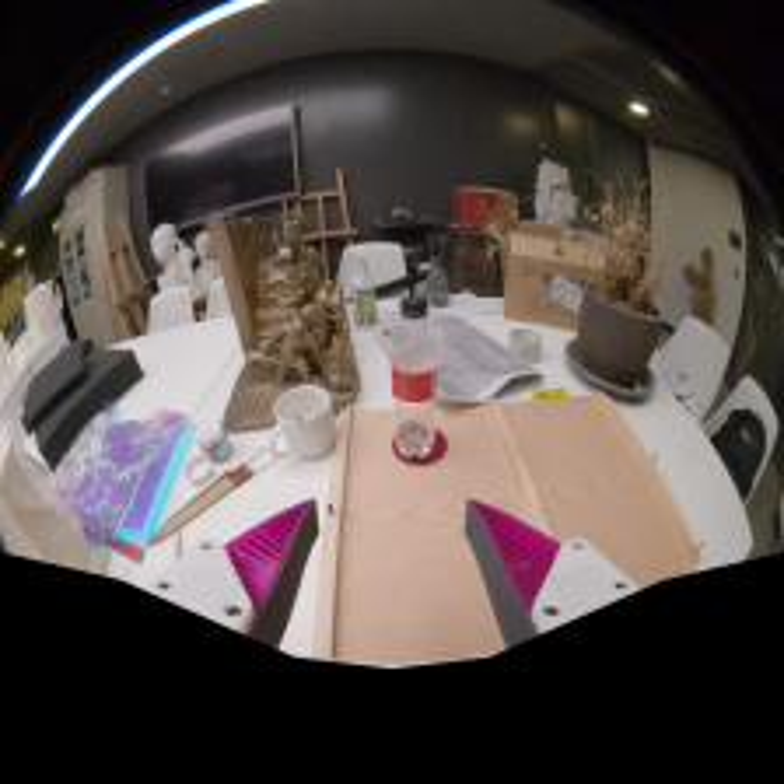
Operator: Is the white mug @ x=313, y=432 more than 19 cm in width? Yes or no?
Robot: no
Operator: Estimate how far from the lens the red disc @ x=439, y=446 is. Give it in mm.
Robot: 482 mm
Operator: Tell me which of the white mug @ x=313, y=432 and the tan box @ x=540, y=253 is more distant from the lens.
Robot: the tan box
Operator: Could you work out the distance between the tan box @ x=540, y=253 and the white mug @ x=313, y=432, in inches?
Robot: 31.0 in
